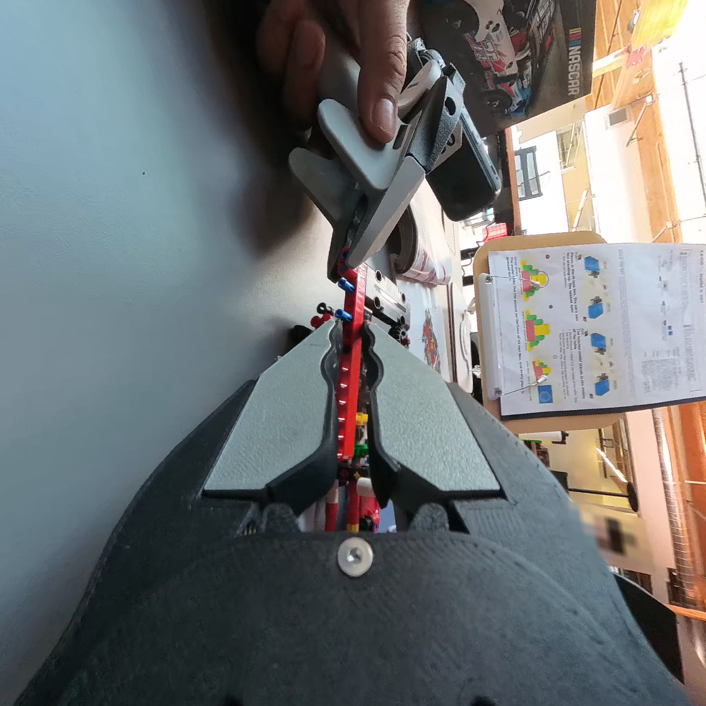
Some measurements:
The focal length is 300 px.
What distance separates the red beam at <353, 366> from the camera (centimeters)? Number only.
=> 14.3
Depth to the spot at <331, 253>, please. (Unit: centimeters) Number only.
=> 16.9
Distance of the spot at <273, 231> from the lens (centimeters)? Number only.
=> 17.5
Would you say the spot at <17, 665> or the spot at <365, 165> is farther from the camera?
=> spot at <365, 165>
